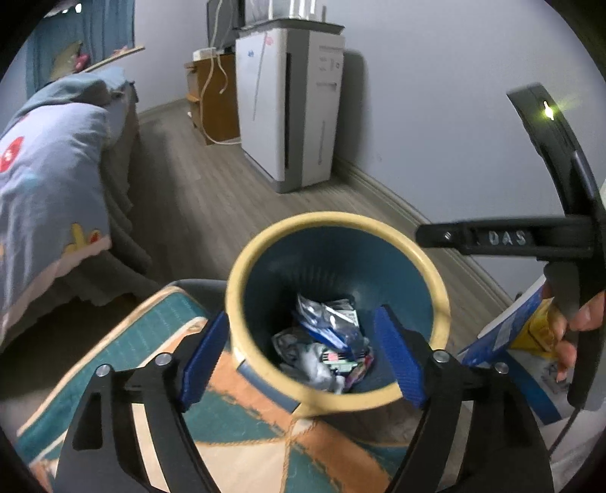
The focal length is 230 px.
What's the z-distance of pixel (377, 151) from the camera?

27.7 in, roughly.

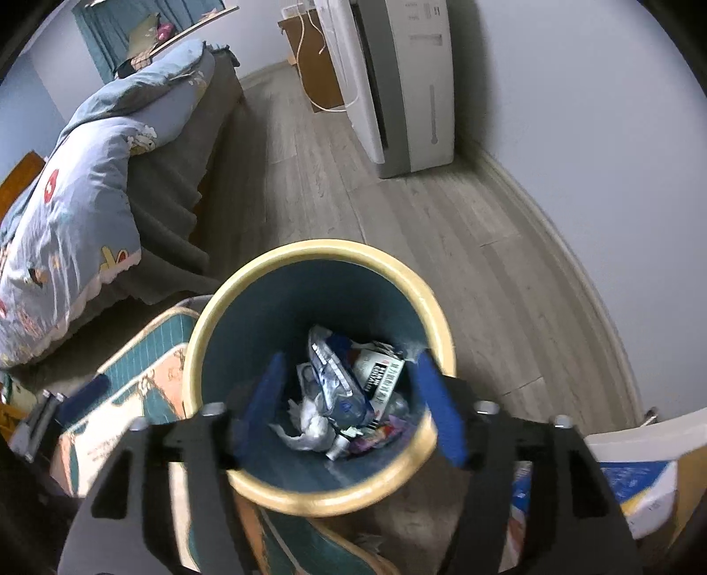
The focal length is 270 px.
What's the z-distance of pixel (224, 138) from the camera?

44.8 in, roughly.

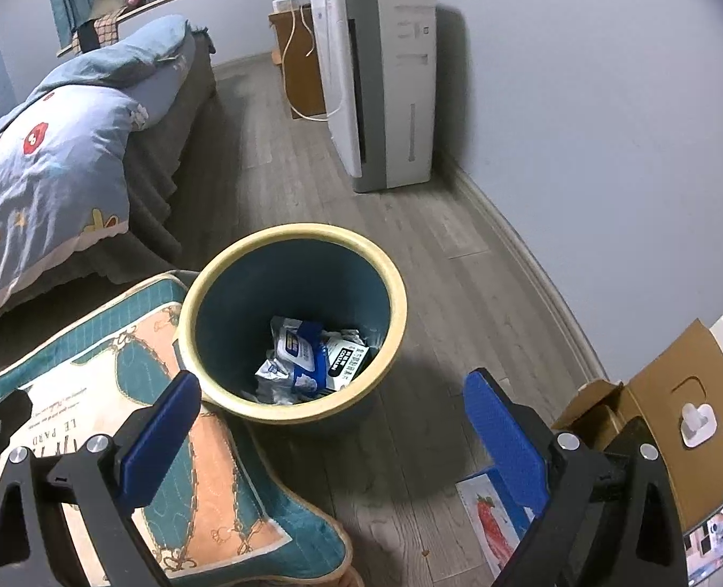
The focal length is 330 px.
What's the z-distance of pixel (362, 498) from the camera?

17.6 in, roughly.

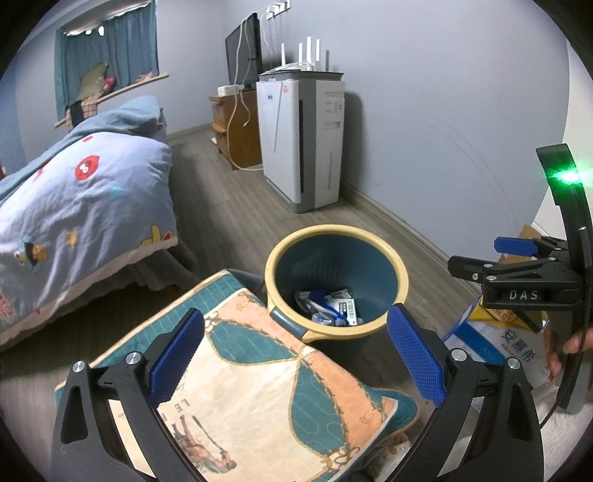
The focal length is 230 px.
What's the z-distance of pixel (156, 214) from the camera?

15.7 in, roughly.

